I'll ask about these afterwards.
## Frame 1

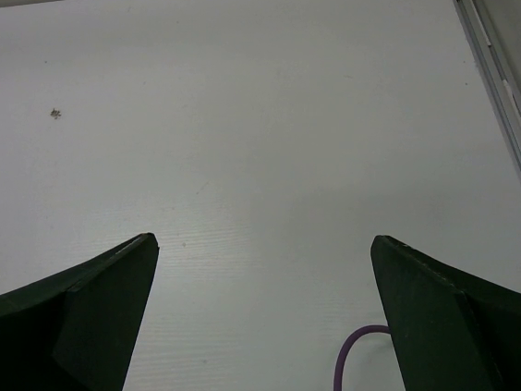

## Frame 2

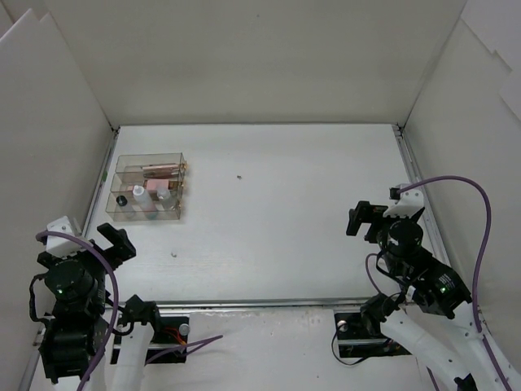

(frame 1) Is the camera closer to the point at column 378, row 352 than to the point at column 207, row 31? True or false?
true

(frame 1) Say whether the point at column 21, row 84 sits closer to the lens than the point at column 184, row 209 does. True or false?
false

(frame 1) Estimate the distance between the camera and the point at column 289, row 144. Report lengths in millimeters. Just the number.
467

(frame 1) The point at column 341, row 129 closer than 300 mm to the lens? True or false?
false

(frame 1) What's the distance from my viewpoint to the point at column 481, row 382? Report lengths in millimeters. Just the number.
74

